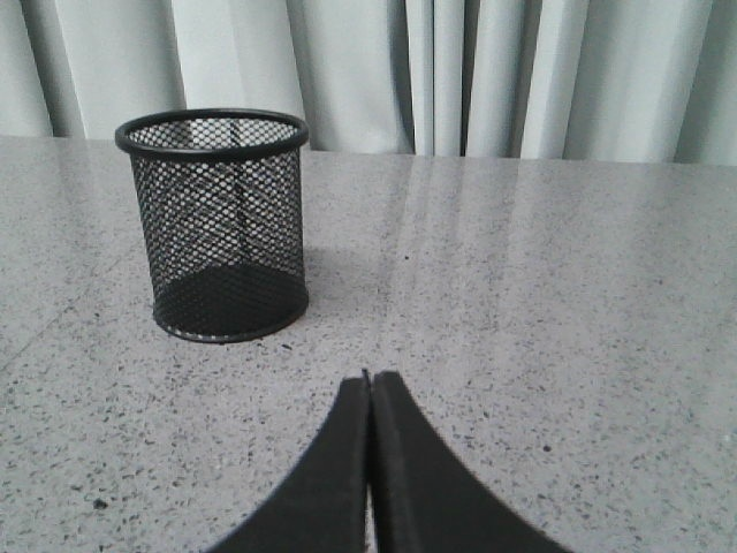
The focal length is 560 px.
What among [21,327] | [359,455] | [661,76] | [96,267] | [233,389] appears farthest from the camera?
[661,76]

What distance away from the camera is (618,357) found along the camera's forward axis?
273 millimetres

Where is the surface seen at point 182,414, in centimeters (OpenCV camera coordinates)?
(-7.8, 6.1, 23.2)

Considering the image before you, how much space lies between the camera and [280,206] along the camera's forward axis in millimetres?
266

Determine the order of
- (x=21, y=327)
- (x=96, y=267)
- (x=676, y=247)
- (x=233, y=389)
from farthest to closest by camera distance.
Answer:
(x=676, y=247), (x=96, y=267), (x=21, y=327), (x=233, y=389)

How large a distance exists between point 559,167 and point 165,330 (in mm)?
419

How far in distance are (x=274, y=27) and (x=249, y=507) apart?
493 mm

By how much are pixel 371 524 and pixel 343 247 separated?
0.762 ft

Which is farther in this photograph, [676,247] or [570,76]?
[570,76]

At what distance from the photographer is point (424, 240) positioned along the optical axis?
397 millimetres

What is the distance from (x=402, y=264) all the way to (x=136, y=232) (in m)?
0.189

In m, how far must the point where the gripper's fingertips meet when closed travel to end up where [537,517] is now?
0.105

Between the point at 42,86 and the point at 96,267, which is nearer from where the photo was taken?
the point at 96,267

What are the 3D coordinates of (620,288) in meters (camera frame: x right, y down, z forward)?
(0.147, 0.014, 0.337)

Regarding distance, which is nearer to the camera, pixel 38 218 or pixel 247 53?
pixel 38 218

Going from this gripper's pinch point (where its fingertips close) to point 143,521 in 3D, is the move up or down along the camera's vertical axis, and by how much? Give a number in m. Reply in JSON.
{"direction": "down", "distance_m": 0.052}

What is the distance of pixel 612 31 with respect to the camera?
57.2 cm

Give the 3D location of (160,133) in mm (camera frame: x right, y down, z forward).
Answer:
(-109, -68, 292)

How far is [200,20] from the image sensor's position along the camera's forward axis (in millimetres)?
563

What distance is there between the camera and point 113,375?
0.254 meters

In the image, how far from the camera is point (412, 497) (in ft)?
0.233

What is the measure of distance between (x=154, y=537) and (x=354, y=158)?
17.39 inches

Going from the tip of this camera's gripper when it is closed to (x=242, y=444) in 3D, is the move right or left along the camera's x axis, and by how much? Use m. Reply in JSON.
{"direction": "left", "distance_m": 0.051}

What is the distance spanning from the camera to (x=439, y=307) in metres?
0.313

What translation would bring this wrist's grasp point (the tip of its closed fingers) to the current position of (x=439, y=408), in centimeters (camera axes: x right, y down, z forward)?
(2.7, 2.9, 12.1)

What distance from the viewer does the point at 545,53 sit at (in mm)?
566

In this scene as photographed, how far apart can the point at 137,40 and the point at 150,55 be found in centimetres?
1.8
